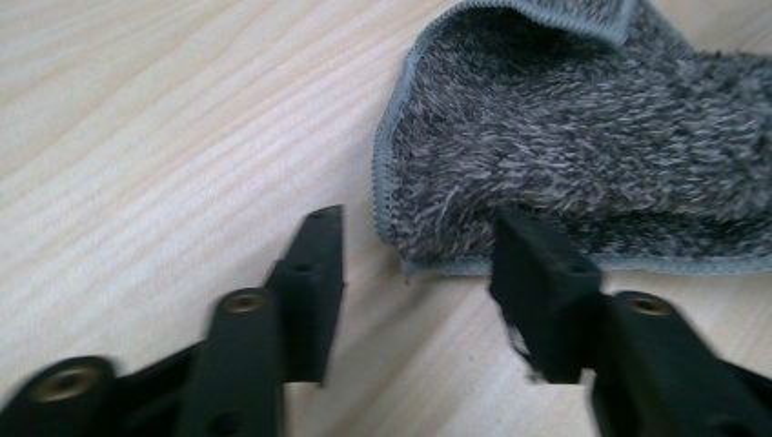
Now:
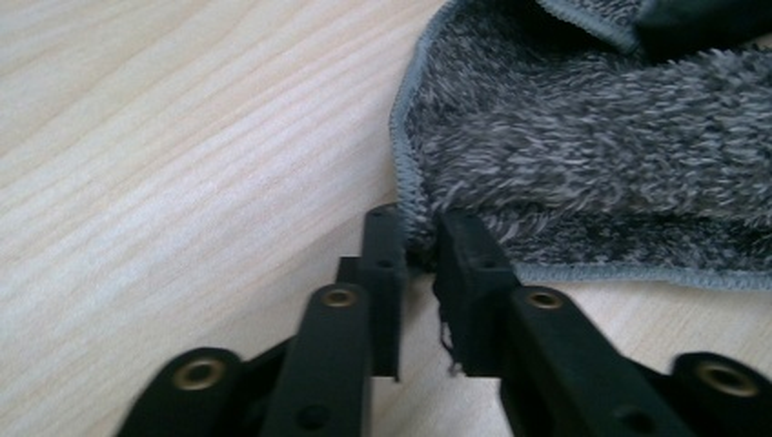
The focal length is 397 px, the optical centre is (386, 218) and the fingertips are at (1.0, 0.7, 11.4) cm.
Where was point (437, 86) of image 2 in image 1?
[425, 99]
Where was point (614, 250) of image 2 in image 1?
[593, 243]
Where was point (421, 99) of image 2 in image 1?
[411, 110]
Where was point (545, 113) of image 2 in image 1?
[529, 122]
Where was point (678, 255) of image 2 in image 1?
[654, 245]
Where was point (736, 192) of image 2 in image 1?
[706, 188]
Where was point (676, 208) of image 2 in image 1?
[654, 206]
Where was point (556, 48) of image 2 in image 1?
[535, 60]
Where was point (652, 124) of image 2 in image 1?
[626, 130]
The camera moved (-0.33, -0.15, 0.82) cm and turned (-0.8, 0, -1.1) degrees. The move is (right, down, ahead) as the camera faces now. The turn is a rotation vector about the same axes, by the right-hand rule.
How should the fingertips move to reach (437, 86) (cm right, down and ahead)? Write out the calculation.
In image 1: (425, 99)
Lens distortion: small, but the parallax is too slight for a reliable depth
Depth ≈ 11.5 cm
Right of the camera = (x − centre x) × depth ÷ focal length = (437 − 386) × 11.5 ÷ 397 = 1.5 cm
Down from the camera = (y − centre y) × depth ÷ focal length = (86 − 218) × 11.5 ÷ 397 = -3.8 cm
From the fingertips = (right, down, depth) − fingertips = (1.5, -3.8, 11.5) − (1.0, 0.7, 11.4) = (0.5, -4.5, 0.1) cm
Between the fingers? no
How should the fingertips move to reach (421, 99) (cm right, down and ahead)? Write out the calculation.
In image 1: (411, 110)
Lens distortion: small
With the camera's turn undone = (411, 110) rotated by (0.8, 0, 1.1) degrees = (413, 105)
Shift in x = 413 − 421 = -8 px, too small to triangulate
Depth ≈ 11.0 cm
Right of the camera = (x − centre x) × depth ÷ focal length = (421 − 386) × 11.0 ÷ 397 = 1.0 cm
Down from the camera = (y − centre y) × depth ÷ focal length = (99 − 218) × 11.0 ÷ 397 = -3.3 cm
From the fingertips = (right, down, depth) − fingertips = (1.0, -3.3, 11.0) − (1.0, 0.7, 11.4) = (0.0, -4.0, -0.4) cm
Between the fingers? no
